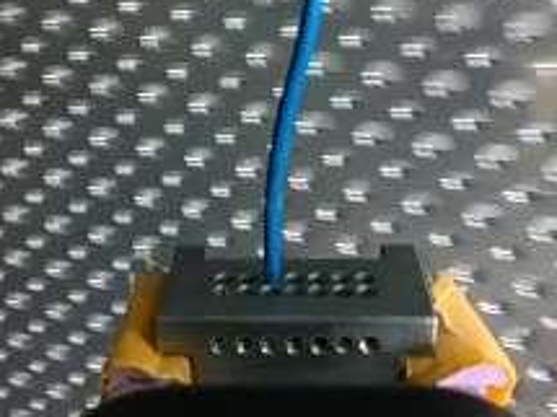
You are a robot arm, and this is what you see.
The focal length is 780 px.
### How far apart, point to point, are the spot at pixel column 418, row 123 and the spot at pixel column 27, row 6? Measure in cm. Just the number.
14.7

### Need depth of the spot at pixel column 418, row 123 from the camera. Measure in cm. Just the number.
24.5

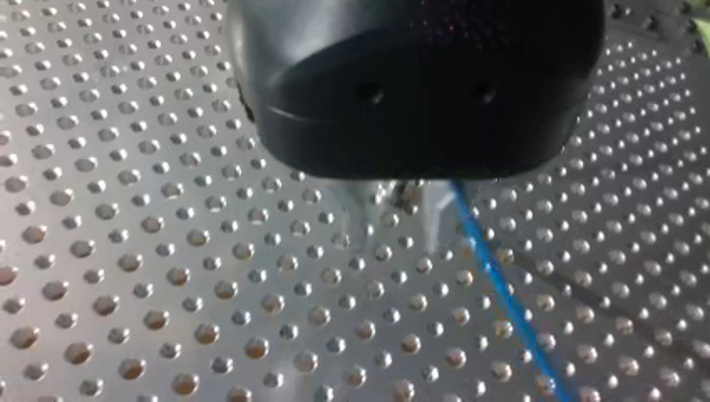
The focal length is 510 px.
### How far apart, point to point, are the spot at pixel column 154, row 203 and the spot at pixel column 20, row 134? Measure in cm. Just the number.
7.1

### Need depth of the spot at pixel column 360, row 302 from the camera. Measure in cm. Just the number.
22.2

